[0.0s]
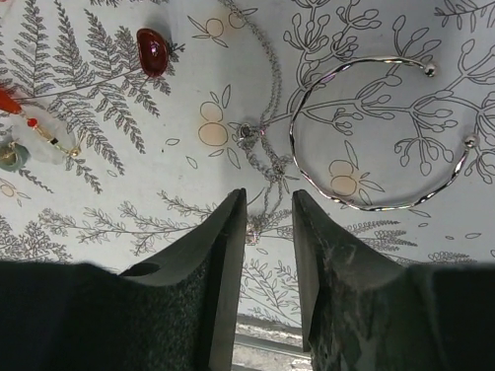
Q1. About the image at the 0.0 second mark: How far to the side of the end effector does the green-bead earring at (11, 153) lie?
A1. left: 12.2 cm

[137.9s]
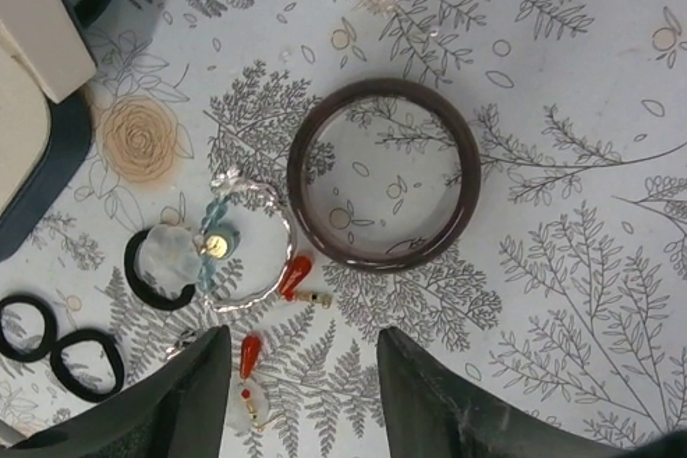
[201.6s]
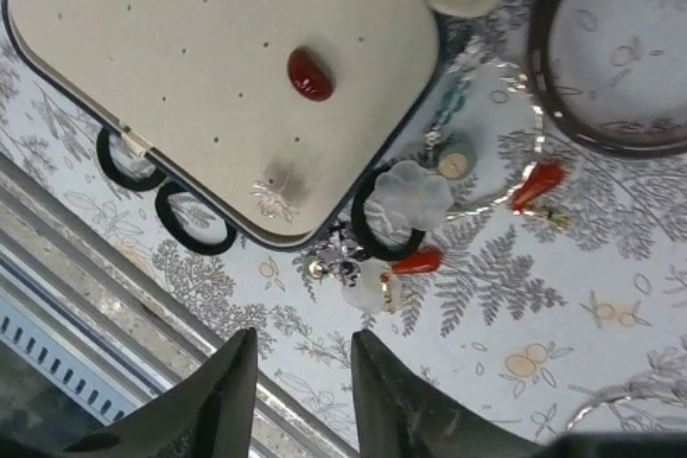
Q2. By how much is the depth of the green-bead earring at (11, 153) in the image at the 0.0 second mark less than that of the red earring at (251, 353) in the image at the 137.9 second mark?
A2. 7.1 cm

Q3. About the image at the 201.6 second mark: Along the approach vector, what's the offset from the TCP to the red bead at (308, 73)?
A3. about 8.0 cm

